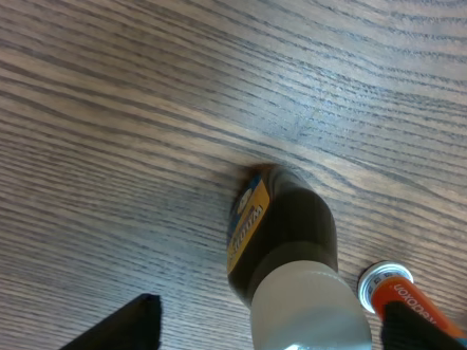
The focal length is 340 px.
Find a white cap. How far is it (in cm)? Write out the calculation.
Pixel: (310, 328)
Edges: (251, 320), (367, 320)
Apparent size = 367 - 251 = 116 px
Real size ≈ 2.8 cm
Depth = focal length · real size / apparent size = 340 · 2.8 / 116 = 8.2 cm
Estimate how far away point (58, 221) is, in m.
0.178
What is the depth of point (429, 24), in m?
0.174
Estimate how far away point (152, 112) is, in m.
0.169
